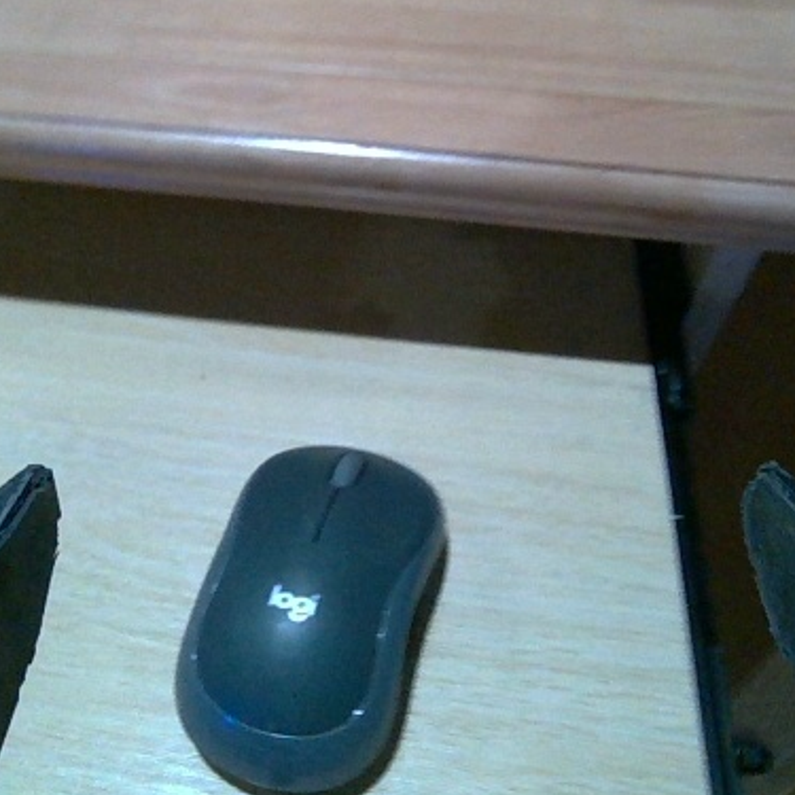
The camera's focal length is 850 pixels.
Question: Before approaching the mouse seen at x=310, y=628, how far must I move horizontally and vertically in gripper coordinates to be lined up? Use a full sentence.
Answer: Aligning the claw with the mouse seen at x=310, y=628 in the gripper's own frame takes 1.2cm left and 9.3cm down.

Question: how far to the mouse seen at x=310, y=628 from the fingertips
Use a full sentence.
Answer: The Euclidean distance from the gripper fingertips to the mouse seen at x=310, y=628 is 11.1cm.

